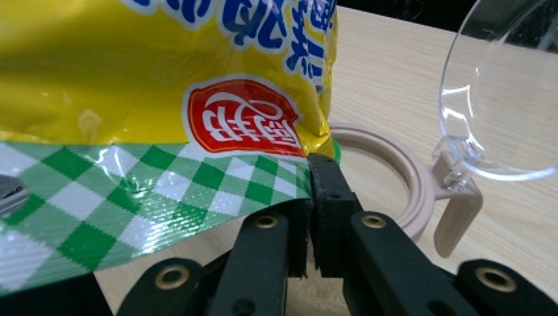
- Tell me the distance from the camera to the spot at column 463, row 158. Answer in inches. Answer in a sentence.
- By my estimate, the spot at column 463, row 158 is 4.6 inches from the camera.
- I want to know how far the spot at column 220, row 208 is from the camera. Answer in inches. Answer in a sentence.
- The distance between the camera and the spot at column 220, row 208 comes out to 2.8 inches.
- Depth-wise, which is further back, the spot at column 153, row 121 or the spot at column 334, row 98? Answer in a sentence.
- Between the spot at column 153, row 121 and the spot at column 334, row 98, the object deeper in the scene is the spot at column 334, row 98.
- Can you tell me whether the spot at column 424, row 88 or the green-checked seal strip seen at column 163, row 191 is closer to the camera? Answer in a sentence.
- Between the spot at column 424, row 88 and the green-checked seal strip seen at column 163, row 191, the one closer to the camera is the green-checked seal strip seen at column 163, row 191.
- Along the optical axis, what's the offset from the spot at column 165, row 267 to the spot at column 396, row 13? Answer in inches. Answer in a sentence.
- Taking the spot at column 165, row 267 as the reference, the spot at column 396, row 13 is farther away by 64.6 inches.
